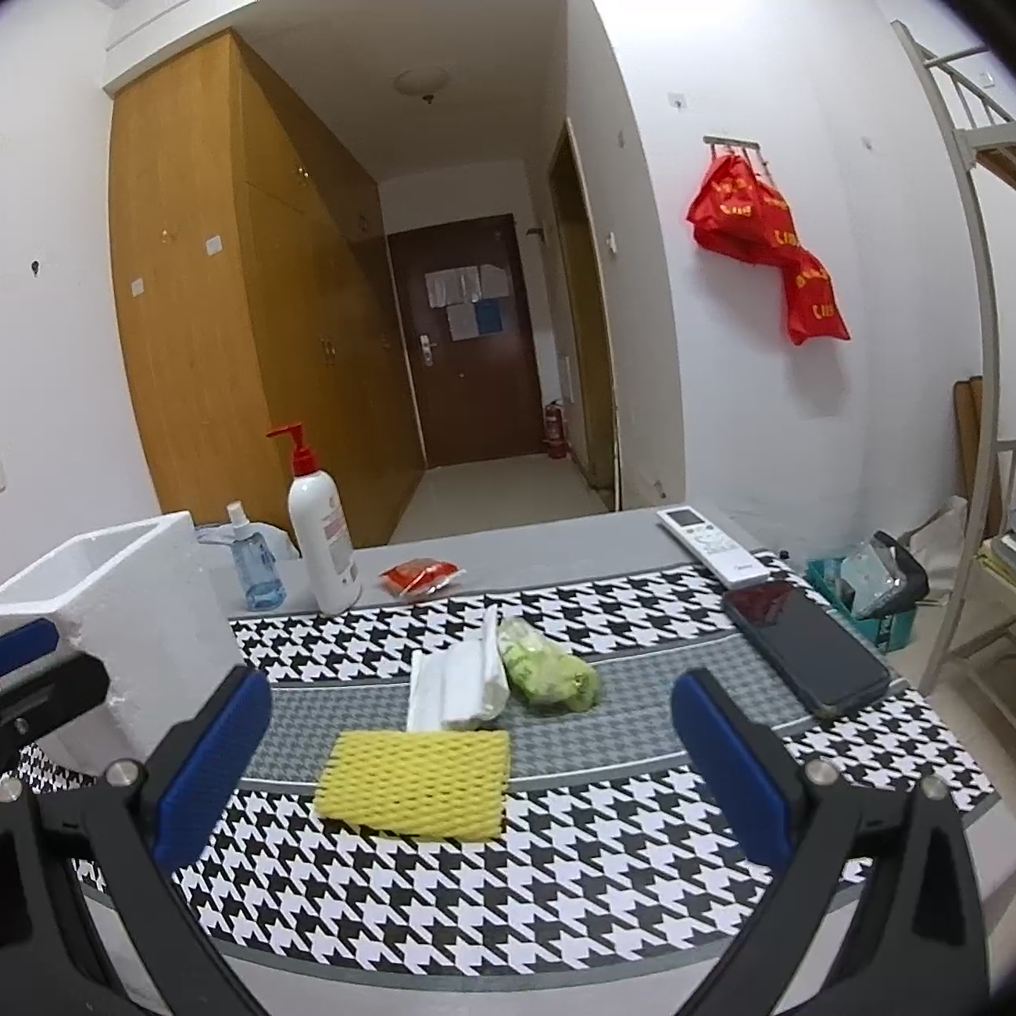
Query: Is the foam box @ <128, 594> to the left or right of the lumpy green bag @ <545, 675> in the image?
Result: left
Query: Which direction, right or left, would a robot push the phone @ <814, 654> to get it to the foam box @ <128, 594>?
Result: left
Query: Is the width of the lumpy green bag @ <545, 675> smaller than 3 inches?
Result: yes
